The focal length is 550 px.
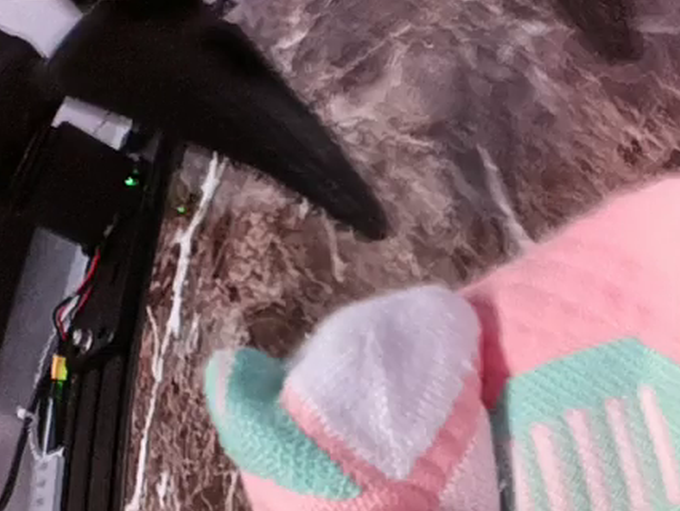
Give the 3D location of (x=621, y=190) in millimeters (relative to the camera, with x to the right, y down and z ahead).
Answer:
(62, -15, 109)

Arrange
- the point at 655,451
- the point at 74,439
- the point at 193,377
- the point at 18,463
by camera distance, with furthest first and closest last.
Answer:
the point at 18,463, the point at 74,439, the point at 193,377, the point at 655,451

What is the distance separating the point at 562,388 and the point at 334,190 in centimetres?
5.6

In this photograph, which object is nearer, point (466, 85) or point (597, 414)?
point (597, 414)

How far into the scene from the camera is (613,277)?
0.289 ft

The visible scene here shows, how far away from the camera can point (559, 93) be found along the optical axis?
0.432ft

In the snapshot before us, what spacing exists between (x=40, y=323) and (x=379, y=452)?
0.38m

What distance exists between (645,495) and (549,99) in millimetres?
101

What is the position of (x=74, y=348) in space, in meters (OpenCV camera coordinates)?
(-0.152, 0.051, 0.284)

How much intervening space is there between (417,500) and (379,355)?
2.7cm

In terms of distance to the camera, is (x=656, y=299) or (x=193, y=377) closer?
(x=656, y=299)

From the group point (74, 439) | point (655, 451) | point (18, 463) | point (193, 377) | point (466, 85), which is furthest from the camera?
point (18, 463)

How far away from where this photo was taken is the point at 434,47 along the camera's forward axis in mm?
177

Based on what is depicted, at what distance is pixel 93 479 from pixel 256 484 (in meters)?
0.18

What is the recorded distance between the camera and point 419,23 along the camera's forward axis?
0.625 ft

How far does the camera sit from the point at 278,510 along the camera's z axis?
8.9 centimetres

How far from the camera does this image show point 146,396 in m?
0.22

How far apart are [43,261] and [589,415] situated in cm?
48.0

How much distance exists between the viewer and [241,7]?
1.132 feet

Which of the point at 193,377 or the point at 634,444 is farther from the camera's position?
the point at 193,377

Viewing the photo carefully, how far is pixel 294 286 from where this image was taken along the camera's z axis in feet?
0.58

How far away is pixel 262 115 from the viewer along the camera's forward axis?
9.4 centimetres

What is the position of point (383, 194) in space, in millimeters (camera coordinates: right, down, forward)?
(13, -19, 164)
